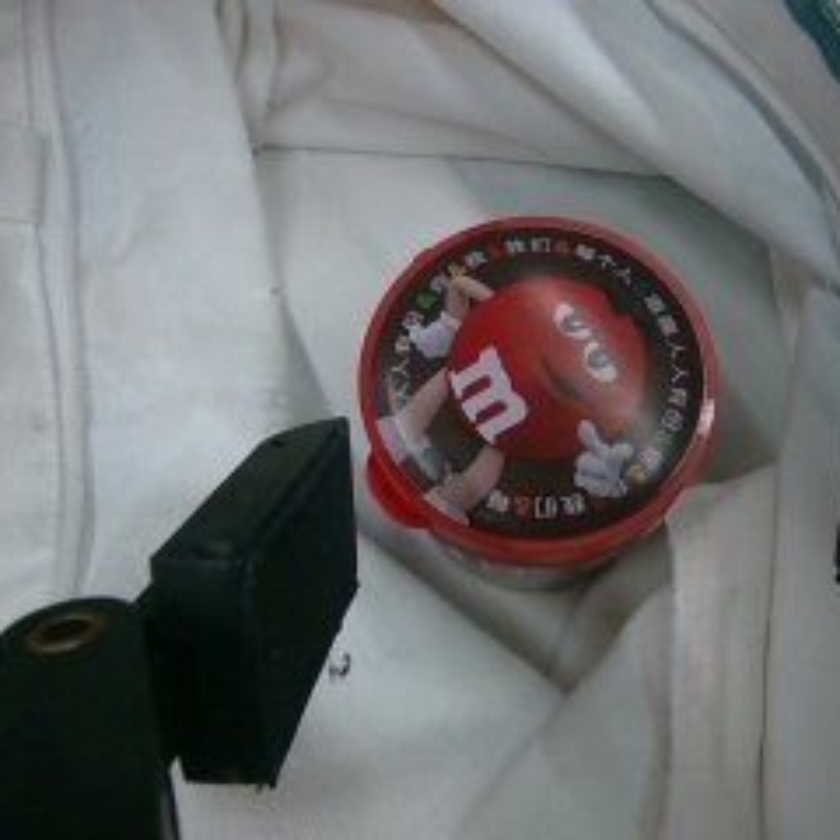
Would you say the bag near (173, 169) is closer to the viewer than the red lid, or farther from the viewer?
Farther
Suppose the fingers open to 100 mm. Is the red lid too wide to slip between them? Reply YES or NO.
NO
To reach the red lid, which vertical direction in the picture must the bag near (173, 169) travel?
Down
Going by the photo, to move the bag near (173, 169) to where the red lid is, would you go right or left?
Right
